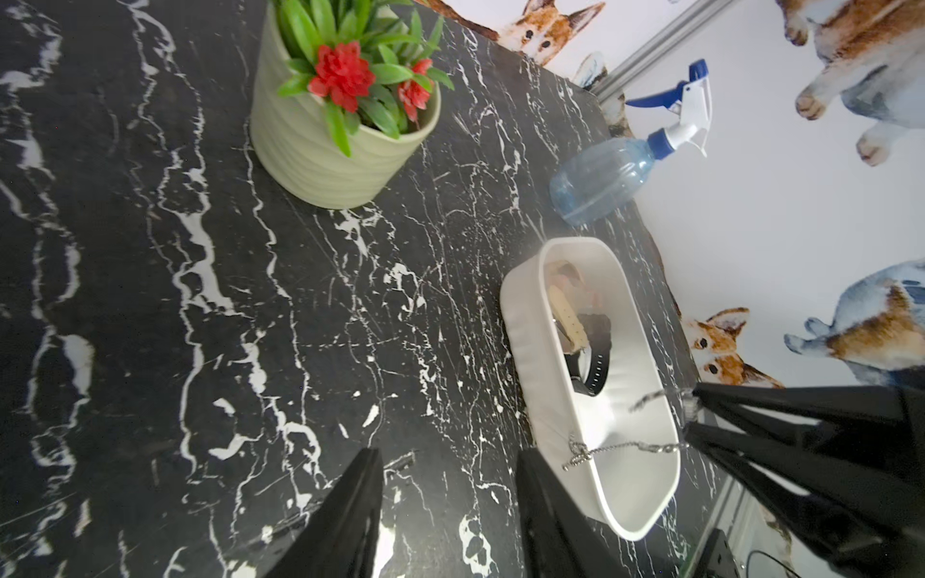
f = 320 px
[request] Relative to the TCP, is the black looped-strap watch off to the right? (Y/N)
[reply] Y
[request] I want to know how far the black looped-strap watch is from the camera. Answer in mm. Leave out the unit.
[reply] 338
